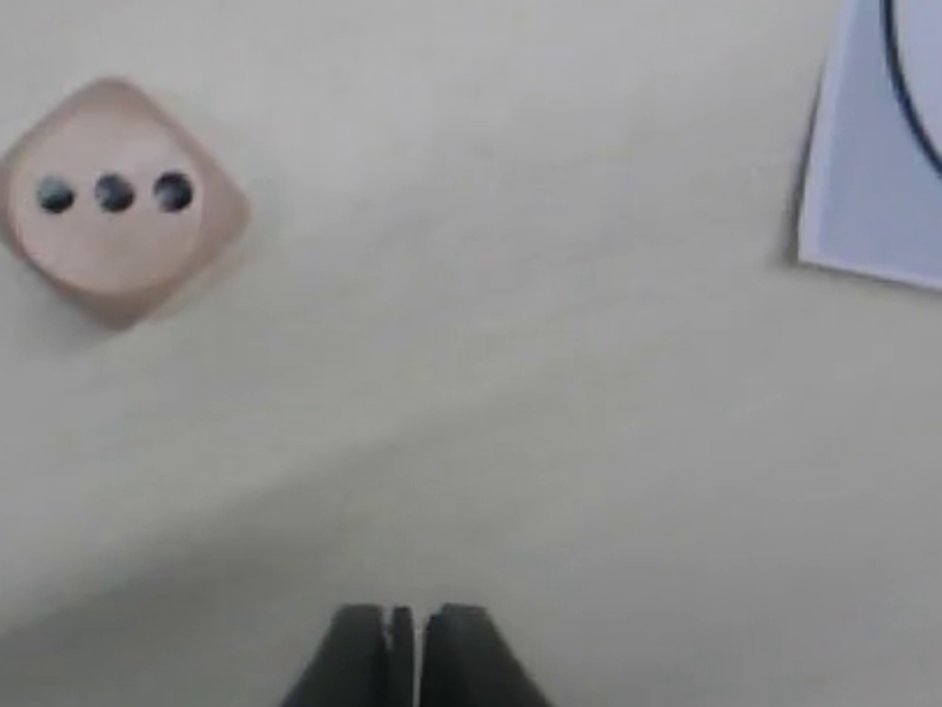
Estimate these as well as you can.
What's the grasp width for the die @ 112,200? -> about 3.0 cm
